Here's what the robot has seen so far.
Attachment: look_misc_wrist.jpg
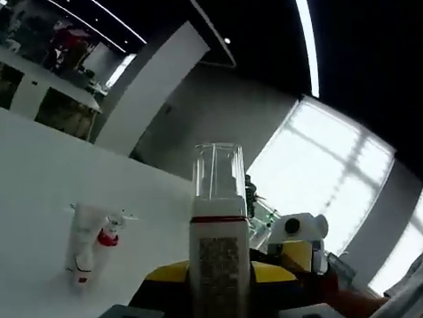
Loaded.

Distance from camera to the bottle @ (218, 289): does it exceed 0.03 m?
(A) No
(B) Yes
B
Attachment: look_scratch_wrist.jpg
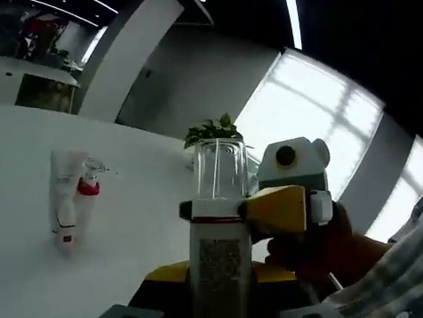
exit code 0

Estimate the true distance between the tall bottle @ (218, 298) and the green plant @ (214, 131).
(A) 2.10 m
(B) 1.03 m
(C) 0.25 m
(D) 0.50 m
B
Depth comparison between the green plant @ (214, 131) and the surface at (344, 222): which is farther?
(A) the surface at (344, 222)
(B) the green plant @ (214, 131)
B
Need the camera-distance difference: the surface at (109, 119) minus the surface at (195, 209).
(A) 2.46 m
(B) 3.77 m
A
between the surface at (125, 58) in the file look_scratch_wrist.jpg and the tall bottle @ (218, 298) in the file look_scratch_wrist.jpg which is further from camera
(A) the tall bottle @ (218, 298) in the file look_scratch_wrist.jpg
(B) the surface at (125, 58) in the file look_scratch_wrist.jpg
B
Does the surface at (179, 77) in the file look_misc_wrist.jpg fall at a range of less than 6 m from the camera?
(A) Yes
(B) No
A
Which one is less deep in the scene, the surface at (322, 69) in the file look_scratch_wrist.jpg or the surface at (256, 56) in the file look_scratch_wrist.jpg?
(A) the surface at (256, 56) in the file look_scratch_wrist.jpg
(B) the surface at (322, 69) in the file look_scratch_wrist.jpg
B
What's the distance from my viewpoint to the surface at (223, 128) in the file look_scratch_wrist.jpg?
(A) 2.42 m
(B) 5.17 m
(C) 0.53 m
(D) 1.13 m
D
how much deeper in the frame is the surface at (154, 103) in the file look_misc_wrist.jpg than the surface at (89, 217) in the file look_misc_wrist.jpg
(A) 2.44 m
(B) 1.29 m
A
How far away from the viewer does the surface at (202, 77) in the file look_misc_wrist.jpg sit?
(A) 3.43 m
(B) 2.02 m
A
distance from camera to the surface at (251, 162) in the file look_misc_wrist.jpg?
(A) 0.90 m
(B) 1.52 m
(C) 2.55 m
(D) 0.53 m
C
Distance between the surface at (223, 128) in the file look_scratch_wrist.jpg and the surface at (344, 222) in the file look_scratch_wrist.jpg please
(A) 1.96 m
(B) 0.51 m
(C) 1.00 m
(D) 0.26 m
C
